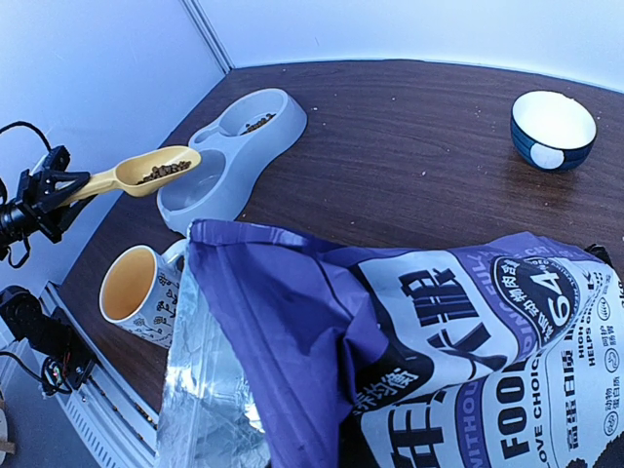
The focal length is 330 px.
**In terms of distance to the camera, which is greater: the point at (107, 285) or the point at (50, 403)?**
Looks like the point at (50, 403).

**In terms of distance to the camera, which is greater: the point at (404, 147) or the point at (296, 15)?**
Looks like the point at (296, 15).

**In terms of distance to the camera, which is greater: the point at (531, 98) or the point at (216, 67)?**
Looks like the point at (216, 67).

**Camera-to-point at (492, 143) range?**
Depth: 39.4 centimeters.

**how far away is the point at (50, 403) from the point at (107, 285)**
Somewhere around 32.9 centimeters.

